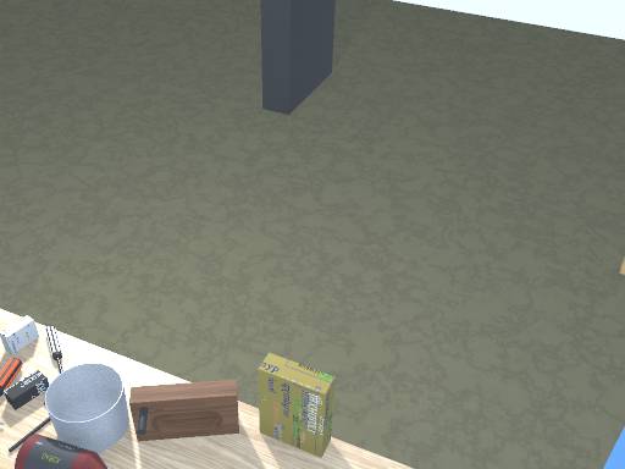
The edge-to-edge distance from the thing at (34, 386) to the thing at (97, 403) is 2.2 inches.
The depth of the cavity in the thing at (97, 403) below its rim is 3.0 inches.
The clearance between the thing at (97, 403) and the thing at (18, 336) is 6.4 inches.
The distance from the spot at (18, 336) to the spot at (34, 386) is 4.5 inches.
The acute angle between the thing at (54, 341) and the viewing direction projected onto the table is 28°.
